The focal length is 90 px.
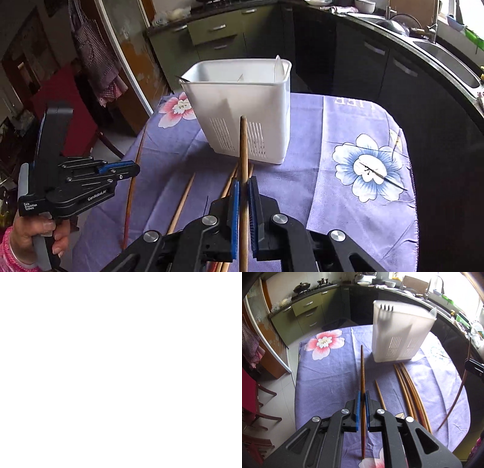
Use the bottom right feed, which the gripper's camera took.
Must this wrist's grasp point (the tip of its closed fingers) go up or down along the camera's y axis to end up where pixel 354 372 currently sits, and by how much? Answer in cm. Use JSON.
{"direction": "up", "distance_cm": 3.1}

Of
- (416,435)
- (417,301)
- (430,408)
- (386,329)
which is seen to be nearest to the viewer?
(416,435)

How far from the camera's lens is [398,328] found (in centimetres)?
16.2

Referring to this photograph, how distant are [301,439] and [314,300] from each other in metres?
1.584

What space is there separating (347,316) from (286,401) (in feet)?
5.719

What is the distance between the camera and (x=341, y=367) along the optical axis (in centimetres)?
25.6

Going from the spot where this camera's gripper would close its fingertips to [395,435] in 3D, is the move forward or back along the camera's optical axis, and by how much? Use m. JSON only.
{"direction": "back", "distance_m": 0.080}

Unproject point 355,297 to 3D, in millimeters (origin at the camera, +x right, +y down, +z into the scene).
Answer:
(-98, -1078, 1042)

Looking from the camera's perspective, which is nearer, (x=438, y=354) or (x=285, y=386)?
(x=438, y=354)

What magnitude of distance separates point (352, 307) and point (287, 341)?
129.1 cm

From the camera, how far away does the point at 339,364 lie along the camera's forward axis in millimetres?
262

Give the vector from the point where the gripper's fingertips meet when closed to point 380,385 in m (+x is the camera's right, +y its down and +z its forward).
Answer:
(0.047, 0.003, 0.097)

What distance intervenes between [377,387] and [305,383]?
7.93 inches

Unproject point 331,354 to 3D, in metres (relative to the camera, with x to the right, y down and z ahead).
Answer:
(-0.099, -0.052, 0.284)

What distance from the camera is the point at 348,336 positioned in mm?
328

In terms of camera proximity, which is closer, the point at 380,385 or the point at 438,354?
the point at 380,385

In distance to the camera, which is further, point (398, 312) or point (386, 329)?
point (386, 329)

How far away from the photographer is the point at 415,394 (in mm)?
210

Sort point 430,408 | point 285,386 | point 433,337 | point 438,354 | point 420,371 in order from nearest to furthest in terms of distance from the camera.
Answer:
point 430,408 → point 420,371 → point 438,354 → point 433,337 → point 285,386

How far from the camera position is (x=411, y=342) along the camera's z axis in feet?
0.663

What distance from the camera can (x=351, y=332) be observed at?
340 mm

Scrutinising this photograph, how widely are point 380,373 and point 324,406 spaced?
0.557 feet

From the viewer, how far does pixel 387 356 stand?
0.241 metres

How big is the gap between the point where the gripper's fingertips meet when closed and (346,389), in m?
0.101

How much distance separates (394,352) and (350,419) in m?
0.203

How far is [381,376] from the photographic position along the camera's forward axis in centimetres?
24.2

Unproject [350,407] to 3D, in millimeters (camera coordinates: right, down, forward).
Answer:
(-11, 37, 88)
